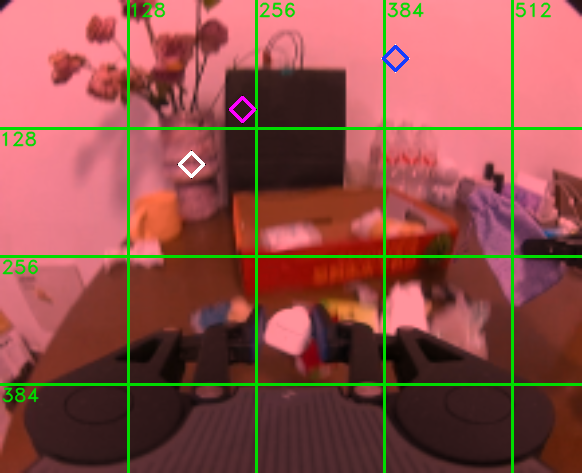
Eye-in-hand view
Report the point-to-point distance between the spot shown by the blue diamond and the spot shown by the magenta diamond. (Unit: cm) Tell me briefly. About 44.6 centimeters.
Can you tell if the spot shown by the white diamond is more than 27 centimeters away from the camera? yes
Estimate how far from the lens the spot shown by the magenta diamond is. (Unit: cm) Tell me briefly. About 49.9 centimeters from the camera.
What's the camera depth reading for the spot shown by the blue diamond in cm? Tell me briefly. I'd say 56.4 centimeters.
